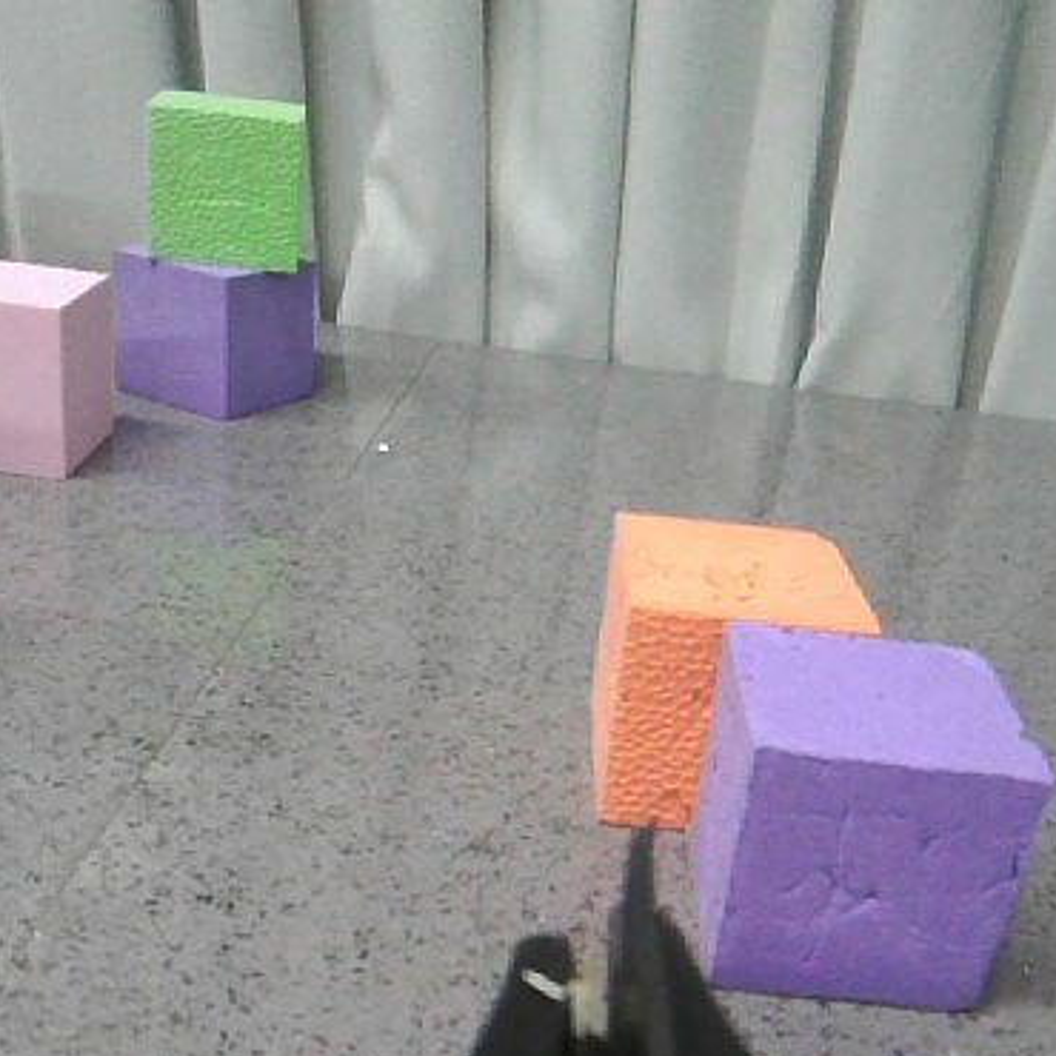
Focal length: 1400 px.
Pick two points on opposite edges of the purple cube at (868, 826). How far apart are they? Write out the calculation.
True span ≈ 7.8 cm
Opposite edges: (848, 996), (890, 641)
Span in the image = √((890 - 848)² + (996 - 641)²) = 357 px
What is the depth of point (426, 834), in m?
0.331
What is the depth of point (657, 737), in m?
0.336
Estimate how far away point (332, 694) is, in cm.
38.8
